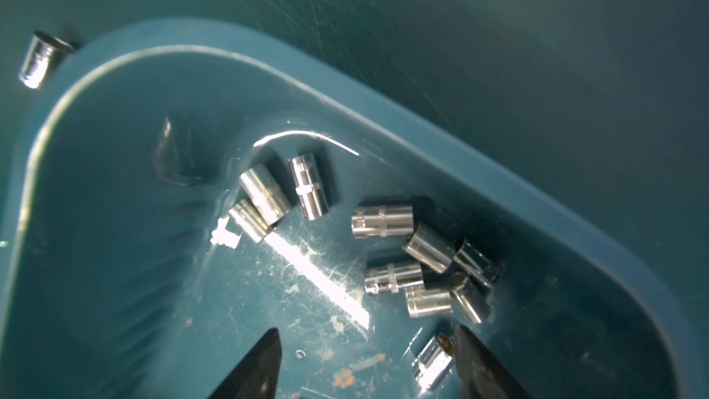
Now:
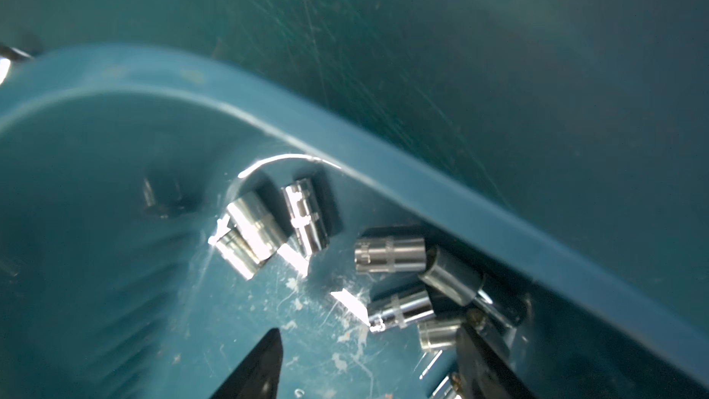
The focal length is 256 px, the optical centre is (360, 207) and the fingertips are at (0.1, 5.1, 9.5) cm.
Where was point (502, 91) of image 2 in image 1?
[483, 79]
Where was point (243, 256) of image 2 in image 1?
[253, 222]
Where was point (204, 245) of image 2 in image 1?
[218, 214]
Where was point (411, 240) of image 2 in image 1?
[401, 208]
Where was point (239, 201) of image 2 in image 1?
[250, 171]
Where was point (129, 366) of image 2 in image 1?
[144, 326]
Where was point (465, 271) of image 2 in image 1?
[441, 242]
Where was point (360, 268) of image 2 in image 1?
[356, 233]
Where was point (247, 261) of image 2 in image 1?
[256, 226]
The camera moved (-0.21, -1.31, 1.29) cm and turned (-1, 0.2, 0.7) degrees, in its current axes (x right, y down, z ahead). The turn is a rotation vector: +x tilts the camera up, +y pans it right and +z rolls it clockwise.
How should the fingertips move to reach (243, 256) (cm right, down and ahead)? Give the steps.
Match in image 1: (253, 222)
Lens distortion: small
Corrected for the turn = (253, 222) rotated by (1, -0.2, -0.7) degrees = (252, 219)
Shift in y = 219 - 256 = -37 px
Pixels from centre = 219 - 207 = 12 px
Depth = (focal length * move down - pixels from centre * move ahead) / shift = (256 * (-1.31) - 12 * 1.29) / (-37) = (-335.36 - 15.48) / (-37) = -350.84 / (-37) = 9.5 cm
Right of the camera = (x - centre x) * depth / focal length = (243 - 360) * 9.5 / 256 = -4.3 cm
Down from the camera = (y - centre y) * depth / focal length = (256 - 207) * 9.5 / 256 = 1.8 cm
Offset = (right, down, depth) - fingertips = (-4.3, 1.8, 9.5) - (0.1, 5.1, 9.5) = (-4.4, -3.3, 0.0) cm
Between the fingers? no
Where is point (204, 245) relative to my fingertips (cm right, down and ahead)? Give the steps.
Match in image 1: (218, 214)
Lens distortion: small
Corrected for the turn = (218, 214) rotated by (1, -0.2, -0.7) degrees = (217, 211)
Shift in y = 211 - 245 = -34 px
Pixels from centre = 211 - 207 = 4 px
Depth = (focal length * move down - pixels from centre * move ahead) / shift = (256 * (-1.31) - 4 * 1.29) / (-34) = (-335.36 - 5.16) / (-34) = -340.52 / (-34) = 10.0 cm
Right of the camera = (x - centre x) * depth / focal length = (204 - 360) * 10.0 / 256 = -6.1 cm
Down from the camera = (y - centre y) * depth / focal length = (245 - 207) * 10.0 / 256 = 1.5 cm
Offset = (right, down, depth) - fingertips = (-6.1, 1.5, 10.0) - (0.1, 5.1, 9.5) = (-6.2, -3.6, 0.5) cm
Between the fingers? no
